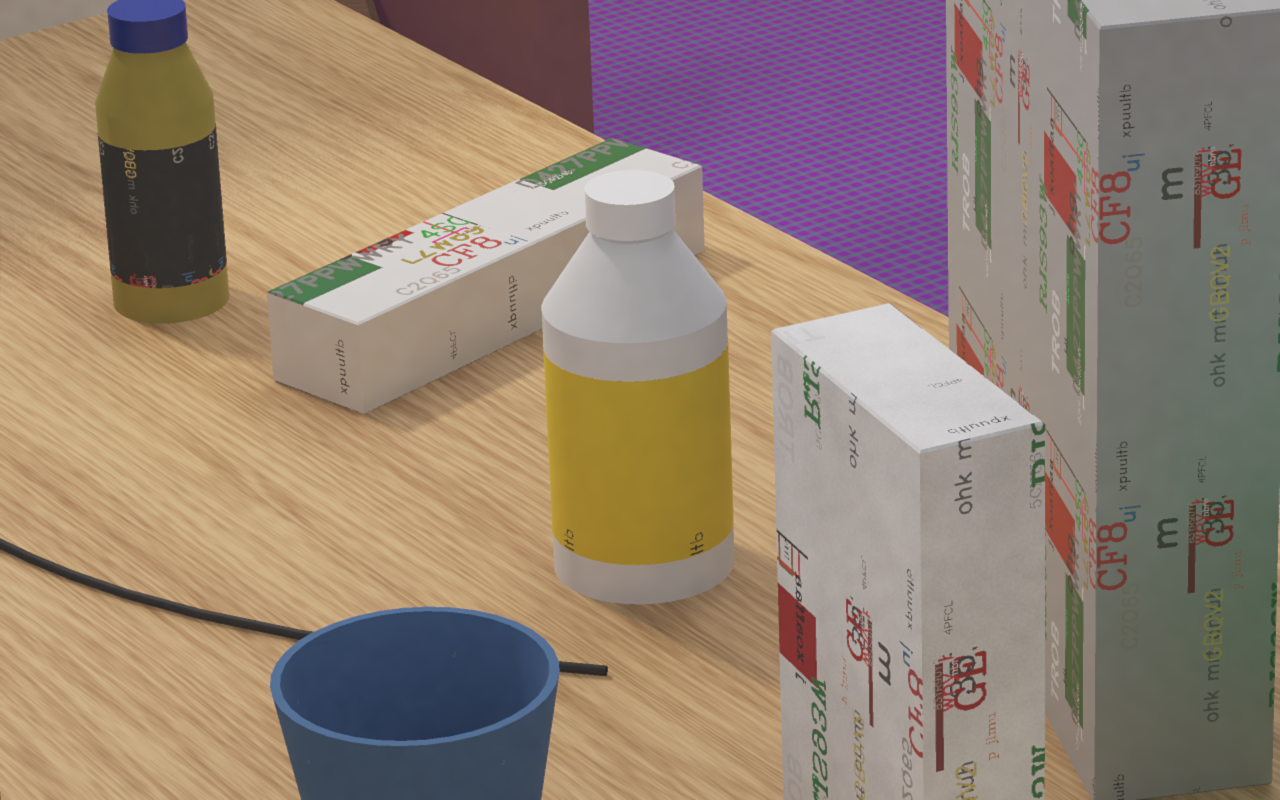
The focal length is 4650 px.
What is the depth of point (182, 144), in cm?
178.0
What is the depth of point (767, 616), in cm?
157.1
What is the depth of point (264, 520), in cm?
165.0
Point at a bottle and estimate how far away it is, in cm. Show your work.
Location: (638, 404)
Edges: (629, 170), (645, 603)
Size in the image = √((645 - 629)² + (603 - 170)²) = 433 px
Actual size ≈ 14.8 cm
Distance from the camera = focal length · actual size / size in the image = 4650 · 14.8 / 433 = 158.9 cm
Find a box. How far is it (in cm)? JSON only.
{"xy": [451, 282], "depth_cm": 174.3}
